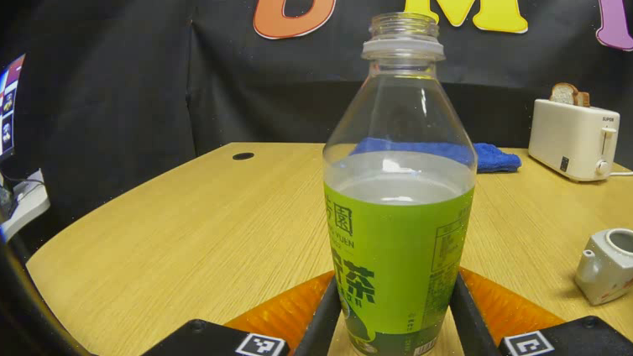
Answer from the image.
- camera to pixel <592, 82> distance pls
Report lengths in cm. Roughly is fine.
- 33 cm
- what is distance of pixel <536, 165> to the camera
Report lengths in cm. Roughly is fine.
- 39 cm
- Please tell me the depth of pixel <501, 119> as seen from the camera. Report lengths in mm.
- 477 mm
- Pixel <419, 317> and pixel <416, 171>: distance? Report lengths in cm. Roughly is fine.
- 8 cm
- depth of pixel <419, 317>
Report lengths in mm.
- 102 mm
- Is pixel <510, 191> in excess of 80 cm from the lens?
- nope
